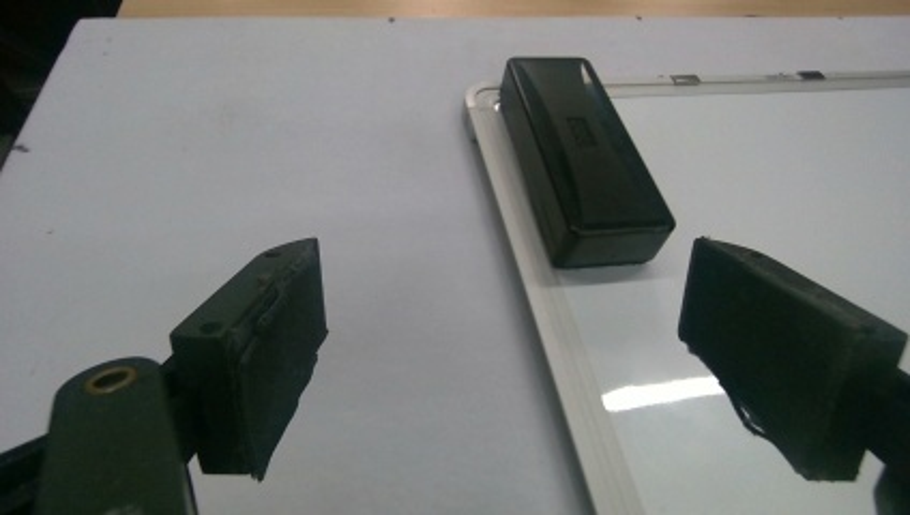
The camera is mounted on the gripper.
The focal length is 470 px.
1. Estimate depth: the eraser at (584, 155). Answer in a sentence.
Its depth is about 0.216 m.
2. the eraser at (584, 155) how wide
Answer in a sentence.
It measures about 0.053 m.
